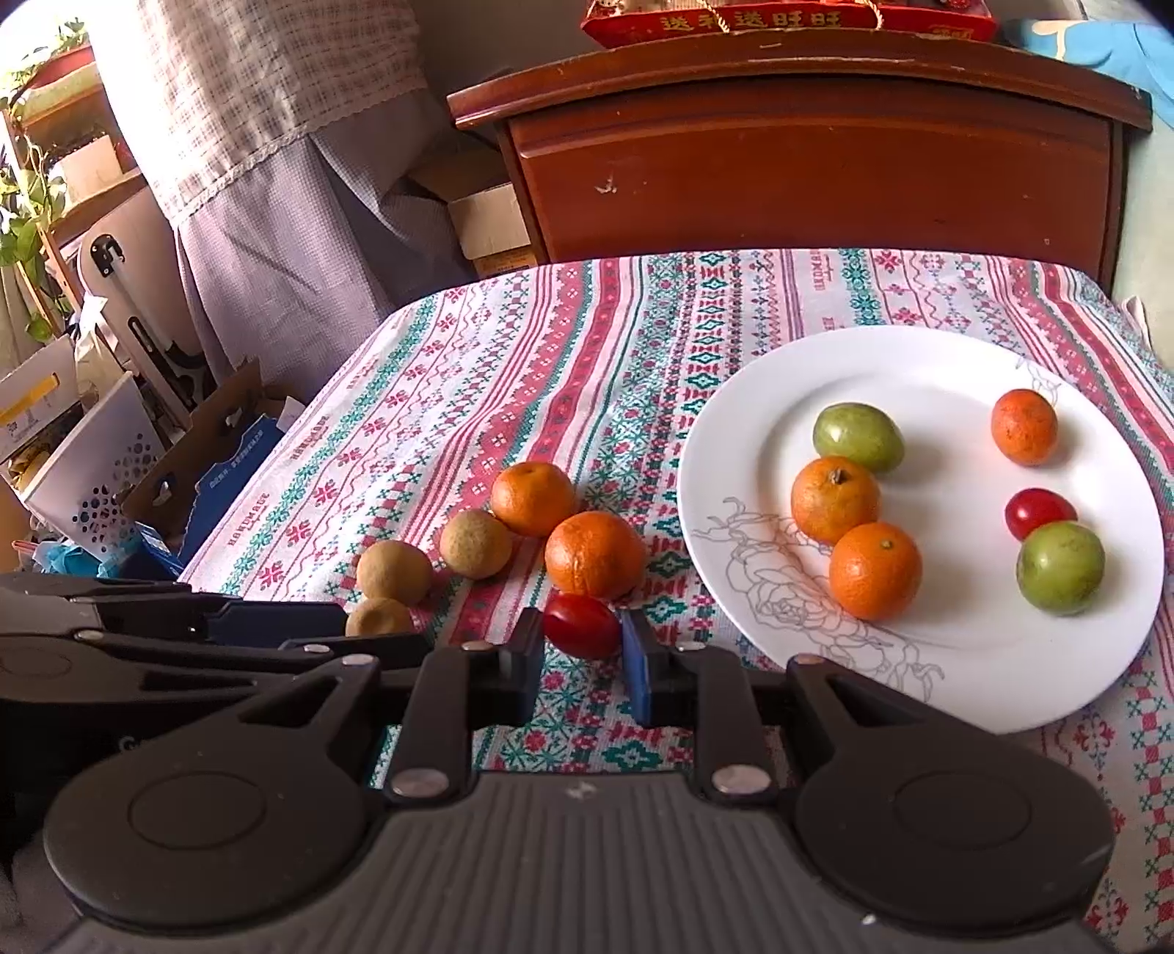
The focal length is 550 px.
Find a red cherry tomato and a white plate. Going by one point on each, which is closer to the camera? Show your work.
Red cherry tomato: at (582, 626), depth ≈ 16.3 cm
White plate: at (764, 382), depth ≈ 23.4 cm
Compare the depths: 16.3 < 23.4
Closer to the camera: red cherry tomato
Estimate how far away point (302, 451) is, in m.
0.32
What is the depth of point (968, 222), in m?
0.26
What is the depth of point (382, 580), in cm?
19.4
